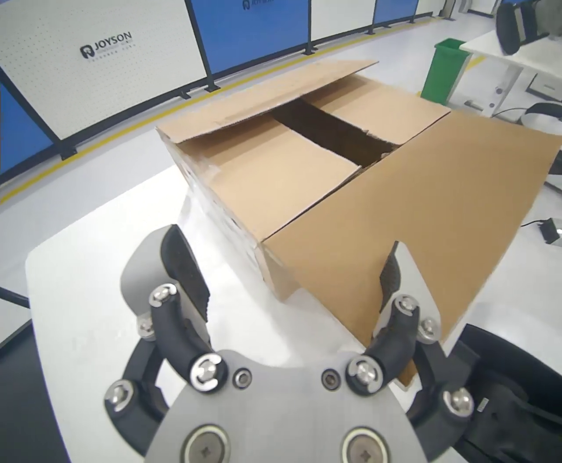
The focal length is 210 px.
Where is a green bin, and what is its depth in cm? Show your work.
Pixel: (443, 65)
Edges: (430, 65), (461, 76)
Size in the image = √((461 - 430)² + (76 - 65)²) = 33 px
Real size ≈ 24.2 cm
Distance from the camera = focal length × real size / size in the image = 210 × 24.2 / 33 = 154.0 cm
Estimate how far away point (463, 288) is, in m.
0.122
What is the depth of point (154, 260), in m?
0.083
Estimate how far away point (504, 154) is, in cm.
19.7
